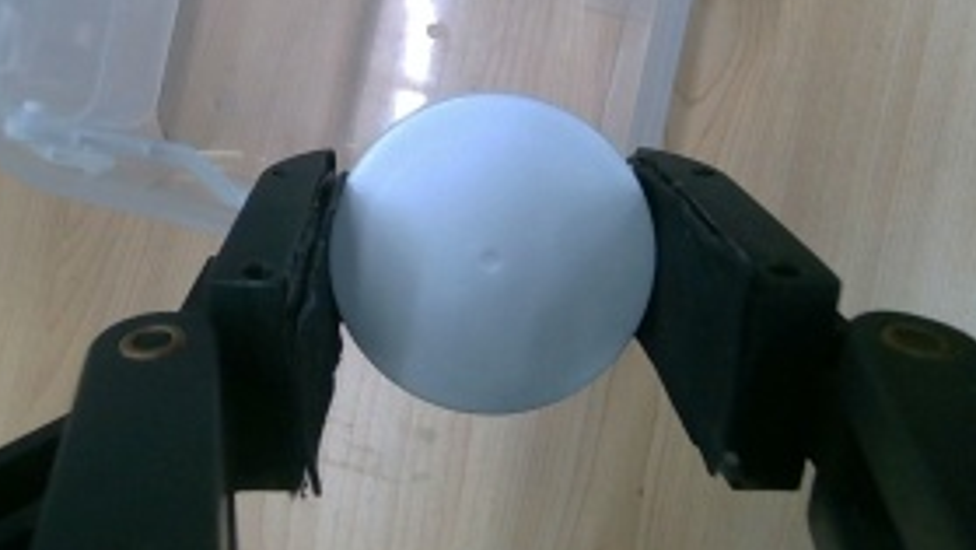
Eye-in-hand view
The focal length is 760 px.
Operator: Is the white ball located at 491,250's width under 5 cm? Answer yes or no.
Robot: Yes.
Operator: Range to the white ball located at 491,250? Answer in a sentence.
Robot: I'd estimate 8.6 cm.
